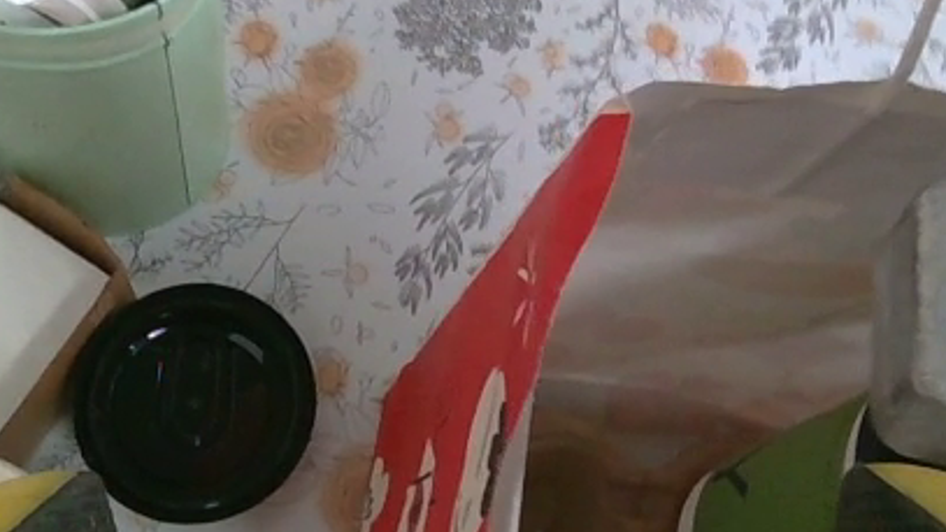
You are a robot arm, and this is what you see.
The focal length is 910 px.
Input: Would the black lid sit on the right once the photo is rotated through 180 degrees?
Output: yes
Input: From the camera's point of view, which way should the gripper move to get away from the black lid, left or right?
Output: right
